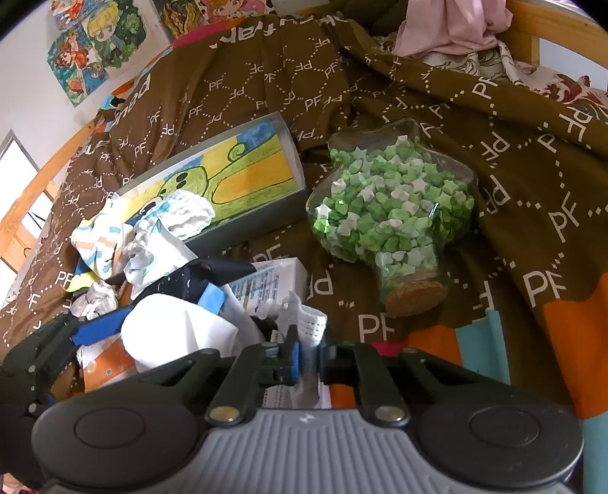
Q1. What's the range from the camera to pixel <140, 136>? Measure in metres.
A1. 0.501

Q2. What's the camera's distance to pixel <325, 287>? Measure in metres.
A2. 0.238

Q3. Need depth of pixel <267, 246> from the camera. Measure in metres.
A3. 0.279

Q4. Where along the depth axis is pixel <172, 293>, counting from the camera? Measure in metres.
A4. 0.210

